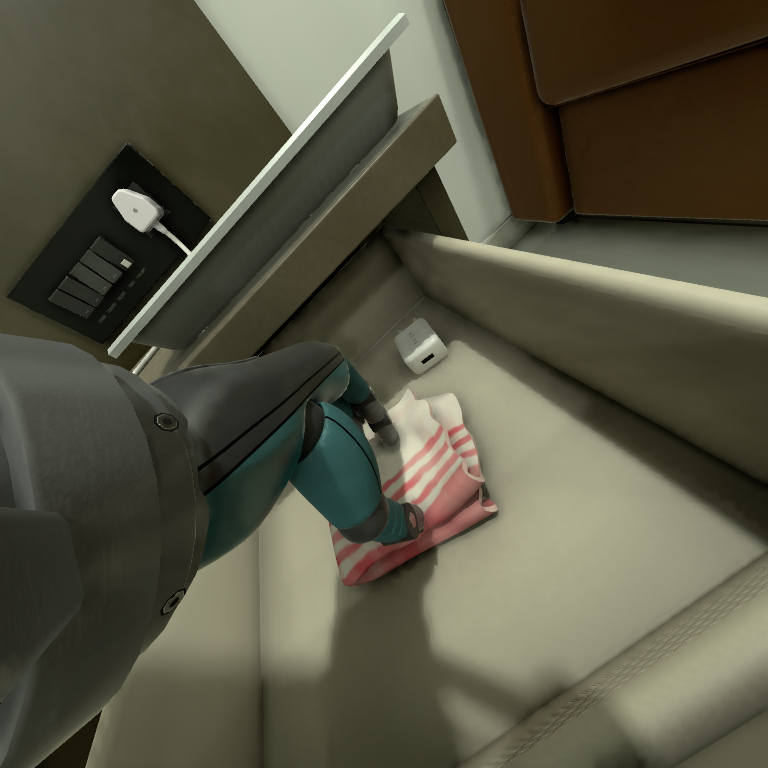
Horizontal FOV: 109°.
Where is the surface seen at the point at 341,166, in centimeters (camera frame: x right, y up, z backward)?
(-2.6, 13.3, -16.6)

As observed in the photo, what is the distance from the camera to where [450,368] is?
231 millimetres

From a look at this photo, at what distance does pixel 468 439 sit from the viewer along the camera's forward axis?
16.9 centimetres

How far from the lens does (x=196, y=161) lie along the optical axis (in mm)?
386

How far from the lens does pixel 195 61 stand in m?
0.341

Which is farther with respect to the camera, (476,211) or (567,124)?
(476,211)

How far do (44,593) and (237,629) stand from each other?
0.251 metres

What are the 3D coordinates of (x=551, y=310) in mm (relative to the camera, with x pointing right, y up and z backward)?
(81, 35, -131)

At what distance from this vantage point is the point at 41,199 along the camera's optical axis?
0.353 meters

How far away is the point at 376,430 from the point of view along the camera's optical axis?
19.2 cm

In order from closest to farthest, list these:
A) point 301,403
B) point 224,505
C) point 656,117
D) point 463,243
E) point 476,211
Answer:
point 224,505 < point 301,403 < point 463,243 < point 656,117 < point 476,211

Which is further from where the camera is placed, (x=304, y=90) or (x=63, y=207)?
(x=304, y=90)

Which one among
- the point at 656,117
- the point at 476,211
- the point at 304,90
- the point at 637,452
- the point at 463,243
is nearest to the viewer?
the point at 637,452

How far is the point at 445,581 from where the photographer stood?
0.152 metres

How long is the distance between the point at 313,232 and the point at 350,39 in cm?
50.1

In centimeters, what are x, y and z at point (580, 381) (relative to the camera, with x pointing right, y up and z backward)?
(11.8, 0.2, -16.3)

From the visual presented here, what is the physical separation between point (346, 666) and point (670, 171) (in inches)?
25.80

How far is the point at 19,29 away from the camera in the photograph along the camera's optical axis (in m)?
0.288

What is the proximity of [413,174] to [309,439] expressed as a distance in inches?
6.43

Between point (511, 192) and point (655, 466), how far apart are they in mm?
654

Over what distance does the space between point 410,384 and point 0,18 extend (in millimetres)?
567

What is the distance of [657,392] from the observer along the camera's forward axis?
0.376 ft

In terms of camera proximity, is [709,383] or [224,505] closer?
[224,505]
